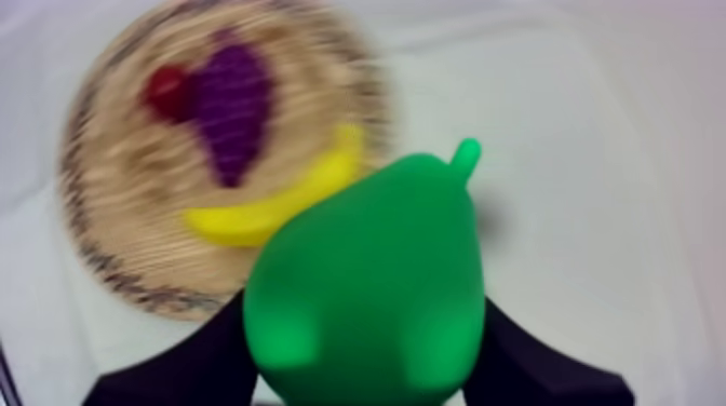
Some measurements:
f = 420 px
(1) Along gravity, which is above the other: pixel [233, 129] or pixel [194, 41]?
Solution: Pixel [233, 129]
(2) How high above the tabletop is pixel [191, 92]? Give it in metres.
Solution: About 0.031 meters
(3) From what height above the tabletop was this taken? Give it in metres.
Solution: About 0.323 meters
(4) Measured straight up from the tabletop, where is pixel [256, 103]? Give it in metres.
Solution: About 0.041 meters
